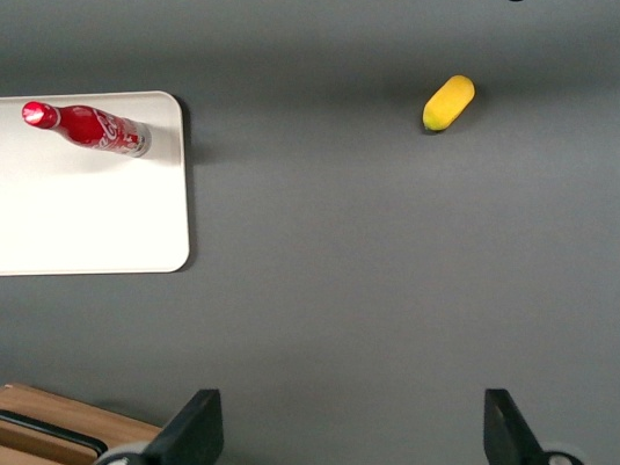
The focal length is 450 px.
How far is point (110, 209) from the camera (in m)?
0.674
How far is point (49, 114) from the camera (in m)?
0.490
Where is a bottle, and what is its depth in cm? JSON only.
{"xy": [90, 128], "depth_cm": 53.6}
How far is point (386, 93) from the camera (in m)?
0.646
